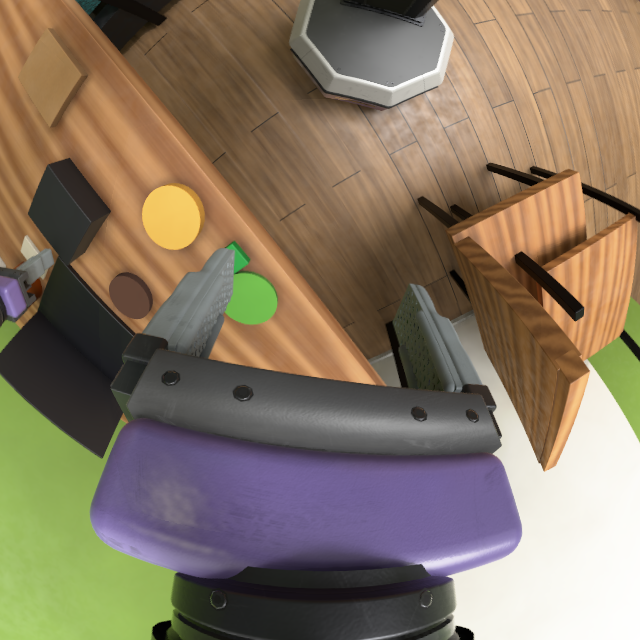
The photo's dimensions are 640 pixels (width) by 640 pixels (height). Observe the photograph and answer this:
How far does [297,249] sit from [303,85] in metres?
0.690

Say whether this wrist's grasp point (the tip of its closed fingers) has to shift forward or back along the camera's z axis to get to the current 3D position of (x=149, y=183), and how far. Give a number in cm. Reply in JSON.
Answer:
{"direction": "forward", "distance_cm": 17.7}

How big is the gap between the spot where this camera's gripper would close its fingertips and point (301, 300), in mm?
305

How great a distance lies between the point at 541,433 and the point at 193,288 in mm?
696

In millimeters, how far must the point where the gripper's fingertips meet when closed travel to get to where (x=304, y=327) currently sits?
340

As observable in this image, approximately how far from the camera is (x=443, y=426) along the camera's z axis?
0.063 m

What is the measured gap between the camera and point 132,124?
0.271 m

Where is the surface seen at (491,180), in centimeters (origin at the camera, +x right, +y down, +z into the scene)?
(74.2, -60.4, 95.5)

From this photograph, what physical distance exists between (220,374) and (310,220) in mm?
1129

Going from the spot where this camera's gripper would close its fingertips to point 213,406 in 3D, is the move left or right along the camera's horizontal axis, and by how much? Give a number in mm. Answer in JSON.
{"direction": "left", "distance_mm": 23}

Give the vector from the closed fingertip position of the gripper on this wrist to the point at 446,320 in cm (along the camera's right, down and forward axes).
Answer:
(6.0, 1.8, -2.8)

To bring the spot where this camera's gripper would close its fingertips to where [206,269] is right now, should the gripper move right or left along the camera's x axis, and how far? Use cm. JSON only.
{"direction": "left", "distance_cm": 5.0}

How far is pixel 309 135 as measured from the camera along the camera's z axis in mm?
898

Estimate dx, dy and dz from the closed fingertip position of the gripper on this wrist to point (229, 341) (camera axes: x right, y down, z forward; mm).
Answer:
(-171, 59, 360)

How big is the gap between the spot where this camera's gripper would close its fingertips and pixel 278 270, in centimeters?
28.4

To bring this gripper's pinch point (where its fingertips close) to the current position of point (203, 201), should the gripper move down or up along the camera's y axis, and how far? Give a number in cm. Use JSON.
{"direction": "up", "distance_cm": 15.1}

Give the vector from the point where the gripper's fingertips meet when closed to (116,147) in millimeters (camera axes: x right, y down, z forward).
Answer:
(-306, -241, 135)

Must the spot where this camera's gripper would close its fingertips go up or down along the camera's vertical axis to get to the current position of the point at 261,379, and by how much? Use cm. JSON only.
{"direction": "down", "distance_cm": 3.2}

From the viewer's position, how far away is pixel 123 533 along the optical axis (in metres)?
0.029

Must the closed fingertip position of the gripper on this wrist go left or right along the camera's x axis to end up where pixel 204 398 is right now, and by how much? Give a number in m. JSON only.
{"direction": "left", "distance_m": 0.025}
